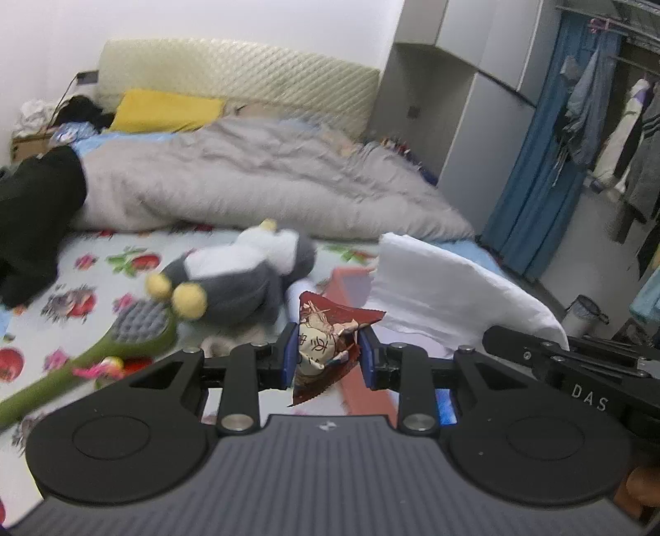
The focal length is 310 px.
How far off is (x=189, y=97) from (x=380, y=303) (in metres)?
1.870

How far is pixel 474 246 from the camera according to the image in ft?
3.394

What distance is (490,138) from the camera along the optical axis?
188.3 cm

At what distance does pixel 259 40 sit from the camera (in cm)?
156.3

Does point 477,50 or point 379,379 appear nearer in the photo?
point 379,379

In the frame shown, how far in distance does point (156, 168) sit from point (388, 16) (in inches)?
76.42

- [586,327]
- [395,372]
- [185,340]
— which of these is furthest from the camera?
[586,327]

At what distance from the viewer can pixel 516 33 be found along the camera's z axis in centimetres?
137.7

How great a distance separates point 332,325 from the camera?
147 millimetres

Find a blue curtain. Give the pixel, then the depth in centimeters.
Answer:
(545, 165), 185.8 centimeters

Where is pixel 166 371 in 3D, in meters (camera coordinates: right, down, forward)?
(-0.050, 0.034, 0.081)

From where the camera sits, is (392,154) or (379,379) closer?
(379,379)

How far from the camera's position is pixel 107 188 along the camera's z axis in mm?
631

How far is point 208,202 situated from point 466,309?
25.13 inches

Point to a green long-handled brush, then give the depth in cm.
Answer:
[124,338], 37.4 cm

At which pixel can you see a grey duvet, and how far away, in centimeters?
[248, 186], 74.0 centimeters

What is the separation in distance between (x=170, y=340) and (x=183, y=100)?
163.2 centimetres

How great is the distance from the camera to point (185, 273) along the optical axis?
46.6 centimetres

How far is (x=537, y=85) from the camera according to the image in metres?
1.668

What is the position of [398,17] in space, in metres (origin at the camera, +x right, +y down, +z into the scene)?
(0.484, -1.715, 1.634)
